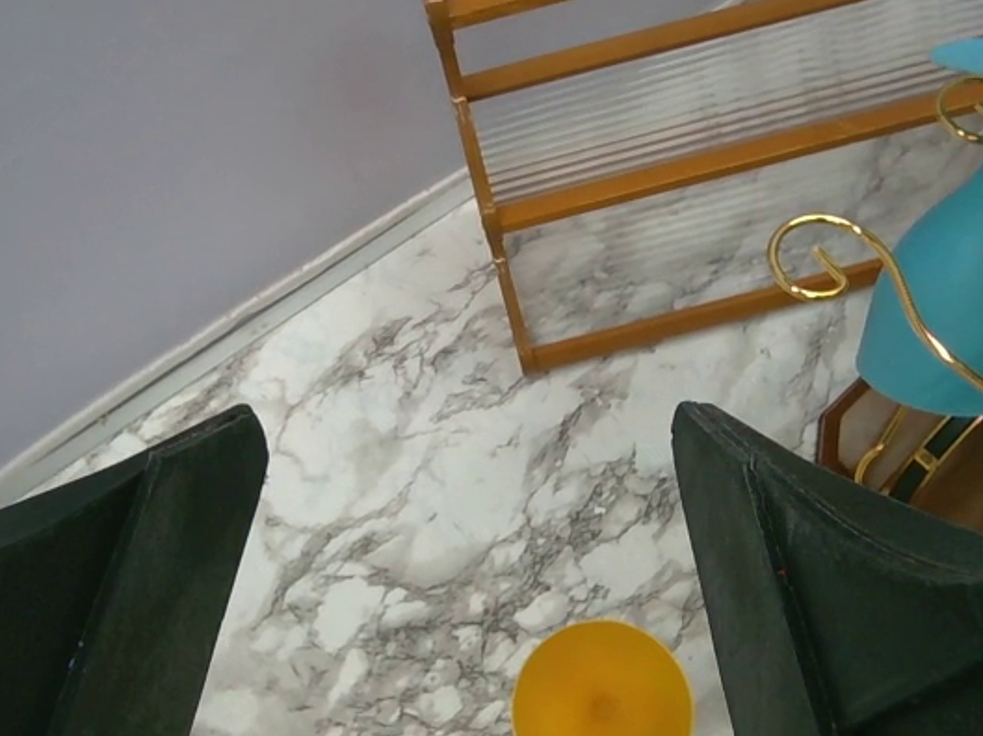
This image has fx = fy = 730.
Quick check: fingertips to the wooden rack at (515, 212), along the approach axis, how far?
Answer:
287 millimeters.
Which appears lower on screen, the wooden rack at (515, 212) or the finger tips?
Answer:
The finger tips.
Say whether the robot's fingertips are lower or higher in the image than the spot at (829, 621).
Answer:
Higher.
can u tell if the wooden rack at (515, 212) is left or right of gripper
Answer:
Right.
